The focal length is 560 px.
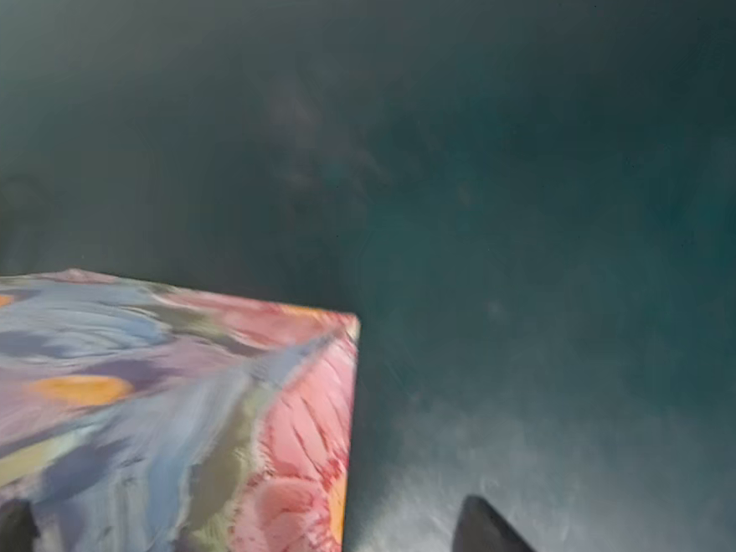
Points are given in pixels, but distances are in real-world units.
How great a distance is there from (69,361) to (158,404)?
0.130ft

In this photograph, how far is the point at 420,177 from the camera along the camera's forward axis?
26.6cm

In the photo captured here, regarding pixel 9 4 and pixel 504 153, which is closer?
pixel 504 153

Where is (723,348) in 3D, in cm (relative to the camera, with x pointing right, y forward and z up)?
(11.1, 22.2, -2.0)

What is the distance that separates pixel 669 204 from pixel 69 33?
0.395 metres

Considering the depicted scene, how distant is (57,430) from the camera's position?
135mm

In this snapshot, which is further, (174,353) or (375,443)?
(375,443)

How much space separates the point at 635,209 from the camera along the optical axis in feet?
0.763

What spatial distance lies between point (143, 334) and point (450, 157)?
14.9cm

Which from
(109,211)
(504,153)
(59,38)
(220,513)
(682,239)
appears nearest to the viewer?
(220,513)

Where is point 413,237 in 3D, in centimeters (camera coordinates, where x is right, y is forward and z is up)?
(1.8, 26.6, 1.7)

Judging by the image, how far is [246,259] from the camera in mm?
303

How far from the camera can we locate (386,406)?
26.8 cm

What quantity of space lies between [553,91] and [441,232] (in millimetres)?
68

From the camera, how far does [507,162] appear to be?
251 mm

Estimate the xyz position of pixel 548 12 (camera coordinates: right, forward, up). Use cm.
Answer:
(7.1, 24.6, 10.2)

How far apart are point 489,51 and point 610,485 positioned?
0.534 feet

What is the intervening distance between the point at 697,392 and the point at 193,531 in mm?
172

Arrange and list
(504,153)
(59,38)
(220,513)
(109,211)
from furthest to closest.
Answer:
(59,38)
(109,211)
(504,153)
(220,513)

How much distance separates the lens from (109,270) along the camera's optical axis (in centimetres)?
34.9

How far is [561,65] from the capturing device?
244mm

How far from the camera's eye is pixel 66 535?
0.445 feet

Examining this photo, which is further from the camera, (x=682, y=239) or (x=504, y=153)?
(x=504, y=153)
